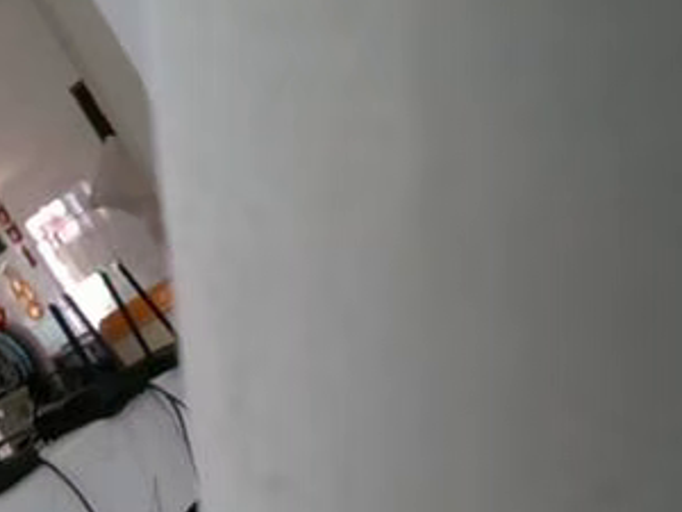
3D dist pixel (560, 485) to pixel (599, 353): 0.008 m
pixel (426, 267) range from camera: 0.050 m
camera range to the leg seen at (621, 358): 0.049 m
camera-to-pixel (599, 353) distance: 0.049 m
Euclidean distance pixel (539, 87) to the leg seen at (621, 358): 0.015 m
